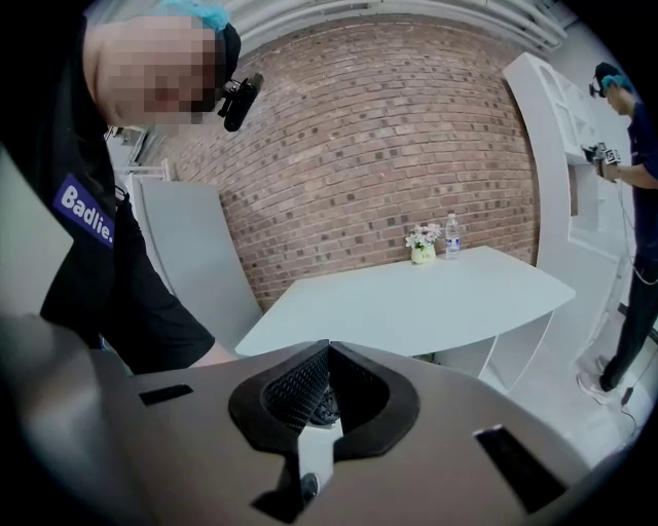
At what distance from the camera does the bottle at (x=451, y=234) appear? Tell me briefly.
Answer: Maybe 63 cm.
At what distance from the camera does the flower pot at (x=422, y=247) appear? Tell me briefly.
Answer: Maybe 69 cm.
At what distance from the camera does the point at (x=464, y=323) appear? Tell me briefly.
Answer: Maybe 33 cm.
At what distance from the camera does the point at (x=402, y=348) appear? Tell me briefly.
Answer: Maybe 34 cm.
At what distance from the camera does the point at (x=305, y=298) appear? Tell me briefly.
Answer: Maybe 72 cm.
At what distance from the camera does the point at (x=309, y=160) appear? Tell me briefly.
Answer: Maybe 74 cm.
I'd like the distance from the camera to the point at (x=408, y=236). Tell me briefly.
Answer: It's 73 cm away.
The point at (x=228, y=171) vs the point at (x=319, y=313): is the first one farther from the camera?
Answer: Yep.
